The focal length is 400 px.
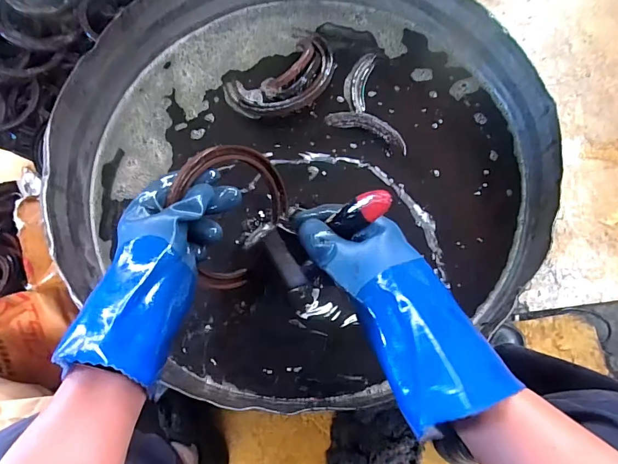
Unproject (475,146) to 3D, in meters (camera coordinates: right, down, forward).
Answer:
(0.215, -0.110, 0.510)

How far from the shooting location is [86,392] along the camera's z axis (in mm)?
279

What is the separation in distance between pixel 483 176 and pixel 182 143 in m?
0.389

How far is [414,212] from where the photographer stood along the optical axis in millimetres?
491

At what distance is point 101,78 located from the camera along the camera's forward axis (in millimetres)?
483

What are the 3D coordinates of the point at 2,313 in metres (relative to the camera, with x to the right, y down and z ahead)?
(-0.412, 0.110, 0.532)

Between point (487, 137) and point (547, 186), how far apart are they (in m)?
0.104

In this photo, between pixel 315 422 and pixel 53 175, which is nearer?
pixel 53 175

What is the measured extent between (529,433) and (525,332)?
20.64 inches

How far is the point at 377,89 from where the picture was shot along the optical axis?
0.535m

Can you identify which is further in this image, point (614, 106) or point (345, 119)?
point (614, 106)

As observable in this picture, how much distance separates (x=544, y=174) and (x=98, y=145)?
0.547 meters

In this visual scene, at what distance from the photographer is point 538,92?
463 millimetres

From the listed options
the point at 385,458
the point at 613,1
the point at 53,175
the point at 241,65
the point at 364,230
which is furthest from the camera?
the point at 613,1

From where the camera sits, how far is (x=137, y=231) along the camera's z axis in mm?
335

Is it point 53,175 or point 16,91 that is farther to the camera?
point 16,91

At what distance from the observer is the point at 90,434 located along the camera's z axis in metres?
0.272

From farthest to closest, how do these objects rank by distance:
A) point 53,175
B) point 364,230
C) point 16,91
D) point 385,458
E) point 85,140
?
point 16,91 > point 385,458 > point 85,140 > point 53,175 > point 364,230

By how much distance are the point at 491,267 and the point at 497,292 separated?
3.0cm

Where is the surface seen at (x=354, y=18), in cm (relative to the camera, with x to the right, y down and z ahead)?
(6.6, -30.6, 56.9)

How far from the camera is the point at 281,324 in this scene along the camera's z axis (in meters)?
0.460

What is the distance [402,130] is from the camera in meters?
0.520

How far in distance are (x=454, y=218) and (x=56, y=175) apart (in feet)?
1.508
